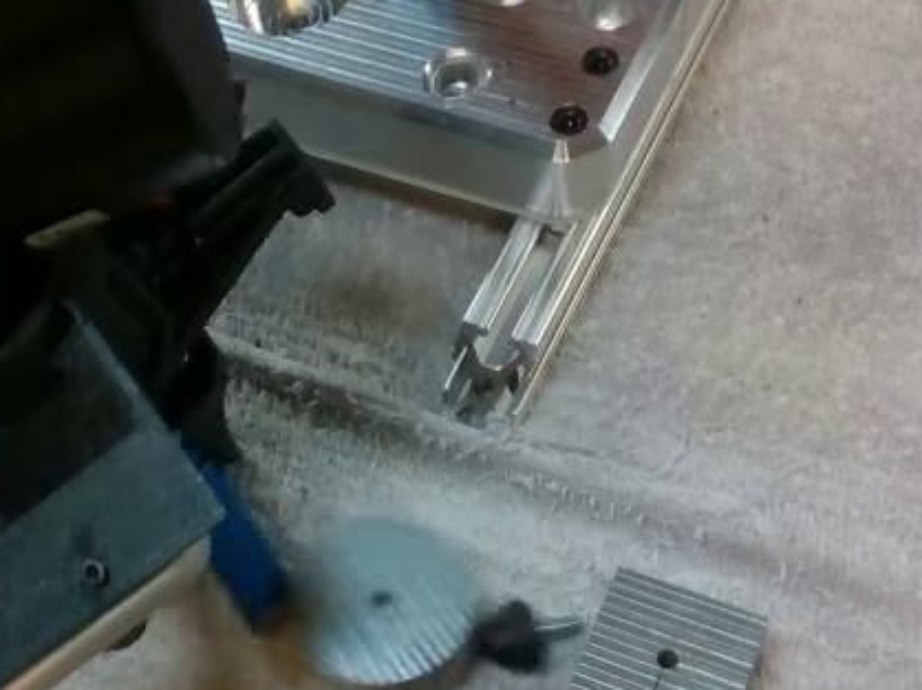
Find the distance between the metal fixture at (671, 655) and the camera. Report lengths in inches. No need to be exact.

13

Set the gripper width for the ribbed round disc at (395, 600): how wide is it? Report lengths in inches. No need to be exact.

2

